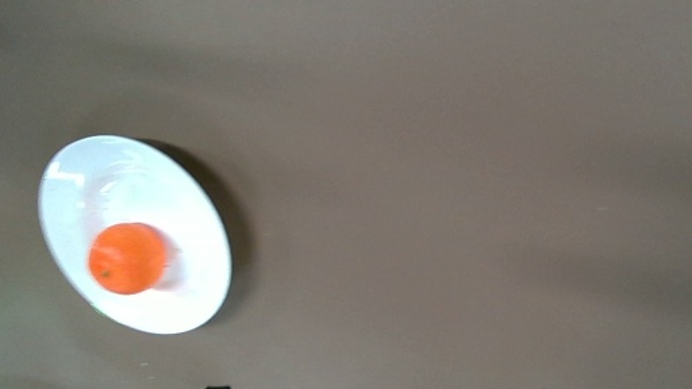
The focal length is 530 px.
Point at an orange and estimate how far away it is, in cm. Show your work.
Location: (129, 251)
Opposite edges: (127, 223), (127, 293)
Size in the image = 293 − 223 = 70 px
Actual size ≈ 7.3 cm
Depth = focal length × actual size ÷ size in the image = 530 × 7.3 ÷ 70 = 55.3 cm
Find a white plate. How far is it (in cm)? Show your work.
Location: (104, 183)
Opposite edges: (56, 156), (214, 314)
Size in the image = √((214 − 56)² + (314 − 156)²) = 223 px
Actual size ≈ 22.3 cm
Depth = focal length × actual size ÷ size in the image = 530 × 22.3 ÷ 223 = 53.0 cm
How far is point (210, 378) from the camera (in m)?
0.631
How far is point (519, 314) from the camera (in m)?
0.503
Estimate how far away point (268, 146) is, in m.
0.502
